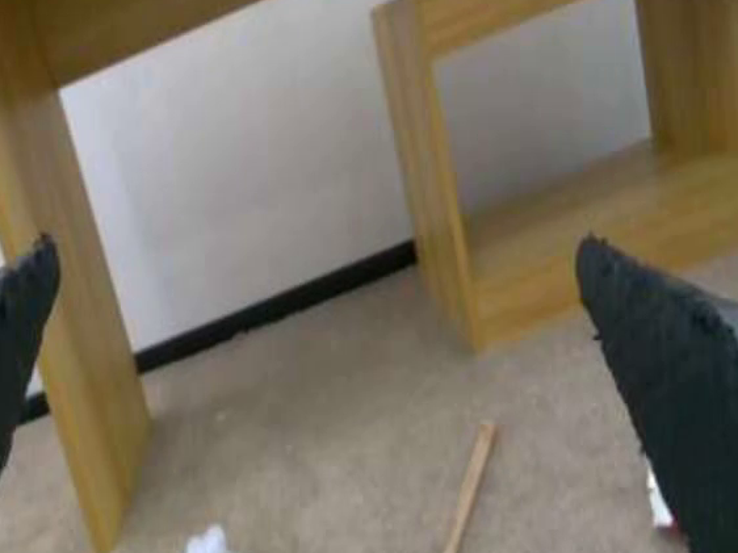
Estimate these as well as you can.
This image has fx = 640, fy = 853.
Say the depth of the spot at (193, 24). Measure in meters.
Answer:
1.185 meters, roughly.
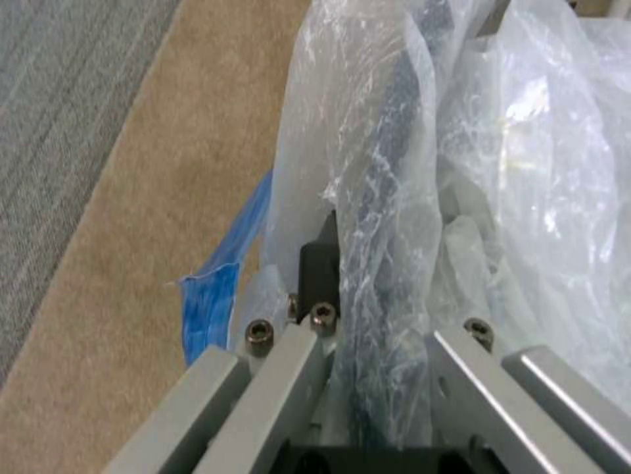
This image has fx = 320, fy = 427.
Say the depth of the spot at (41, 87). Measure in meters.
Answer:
0.498 meters, roughly.
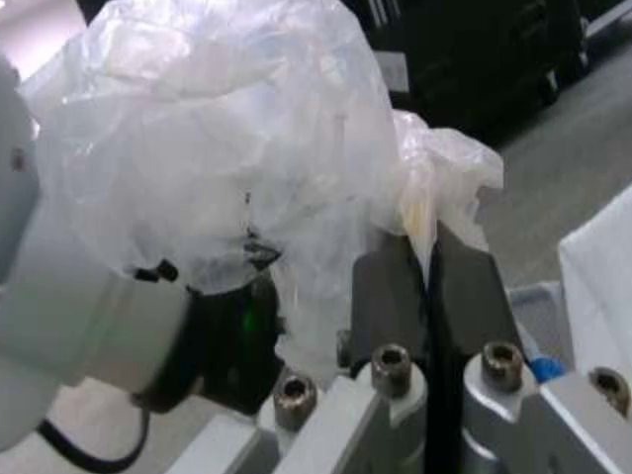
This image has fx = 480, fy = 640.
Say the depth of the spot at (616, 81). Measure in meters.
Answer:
1.691 meters, roughly.
